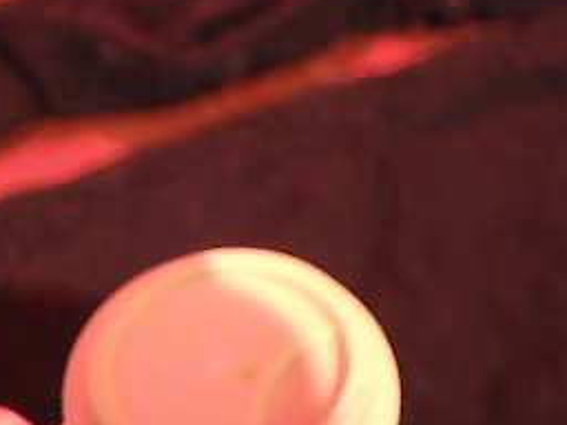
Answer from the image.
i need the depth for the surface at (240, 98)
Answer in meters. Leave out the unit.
0.381

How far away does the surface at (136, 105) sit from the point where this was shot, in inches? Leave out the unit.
14.4

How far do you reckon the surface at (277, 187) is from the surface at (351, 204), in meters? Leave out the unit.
0.026

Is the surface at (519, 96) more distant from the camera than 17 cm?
yes

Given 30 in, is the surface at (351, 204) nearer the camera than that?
yes

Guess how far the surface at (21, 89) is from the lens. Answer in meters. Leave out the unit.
0.354

